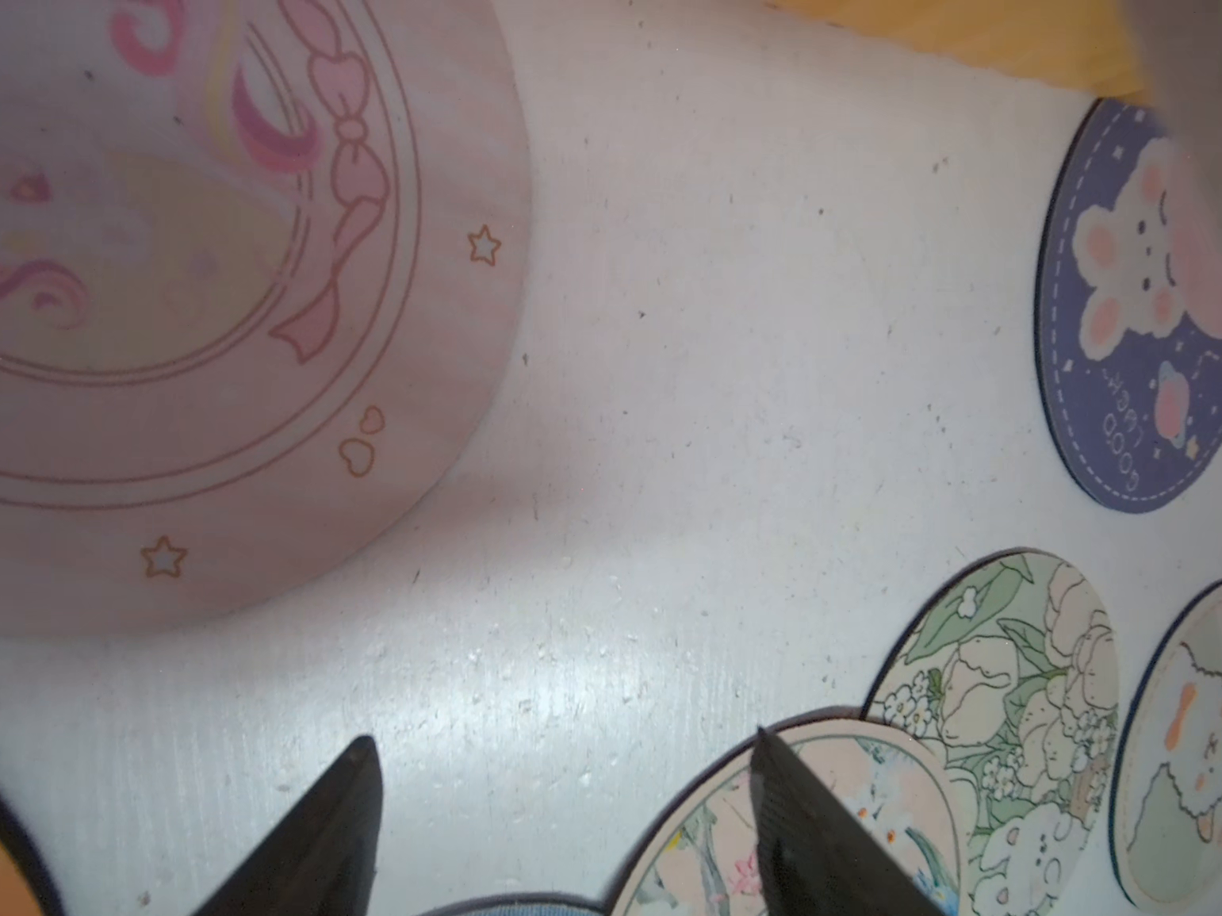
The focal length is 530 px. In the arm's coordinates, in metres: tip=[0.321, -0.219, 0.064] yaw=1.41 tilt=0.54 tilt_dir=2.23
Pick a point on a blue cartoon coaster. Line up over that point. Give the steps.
Blue cartoon coaster: pixel (1147, 308)
Spot straight below the gripper: (486, 657)
Gap right in the image ≈ 0.292 m
Gap up in the image ≈ 0.102 m
Image right, in the arm's axes = (cos(yaw), sin(yaw)) = (cos(1.41), sin(1.41)) = (0.160, 0.987)
Image up, in the arm's axes = (-sin(yaw), cos(yaw)) = (-0.987, 0.160)
Move = gap right * image right + gap up * image up = 0.292 * (0.160, 0.987) + 0.102 * (-0.987, 0.160) = (-0.054, 0.305) m
Goal = tip + move = (0.321, -0.219) + (-0.054, 0.305) = (0.267, 0.086) m
Length of the move = sqrt((-0.054)^2 + 0.305^2) = 0.310 m
Lined up before the move (within 0.02 m)? 0.310 >= 0.02, so no
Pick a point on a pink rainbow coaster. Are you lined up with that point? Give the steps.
Pink rainbow coaster: pixel (164, 226)
Spot straight below the gripper: (486, 657)
Gap right in the image ≈ -0.065 m
Gap up in the image ≈ 0.095 m
Image right, in the arm's axes = (cos(yaw), sin(yaw)) = (cos(1.41), sin(1.41)) = (0.160, 0.987)
Image up, in the arm's axes = (-sin(yaw), cos(yaw)) = (-0.987, 0.160)
Move = gap right * image right + gap up * image up = -0.065 * (0.160, 0.987) + 0.095 * (-0.987, 0.160) = (-0.104, -0.049) m
Goal = tip + move = (0.321, -0.219) + (-0.104, -0.049) = (0.217, -0.268) m
Length of the move = sqrt((-0.104)^2 + (-0.049)^2) = 0.115 m
Lined up (within 0.02 m)? 0.115 >= 0.02, so no
